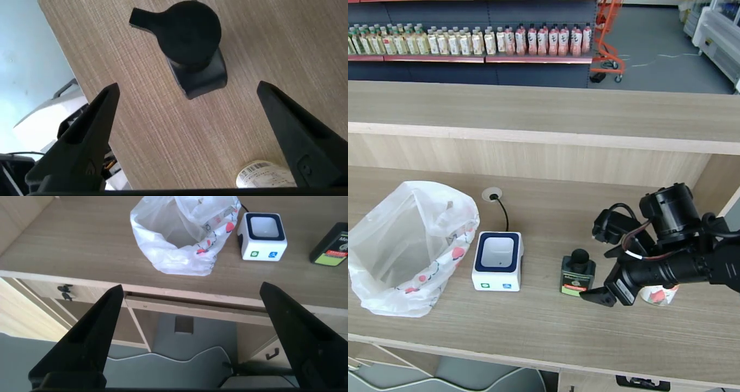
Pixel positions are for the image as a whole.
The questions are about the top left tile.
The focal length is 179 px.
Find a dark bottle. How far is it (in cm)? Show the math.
Position in the image: (193, 46)
Edge pixels: (166, 57), (217, 16)
Span in pixels = sqrt((217 - 166)^2 + (57 - 16)^2) = 65 px
True span: about 3.1 cm
Depth = focal length * true span / span in pixels = 179 * 3.1 / 65 = 8.5 cm
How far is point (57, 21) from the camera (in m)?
0.242
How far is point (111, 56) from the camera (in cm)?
23.4
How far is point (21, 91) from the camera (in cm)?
98.7
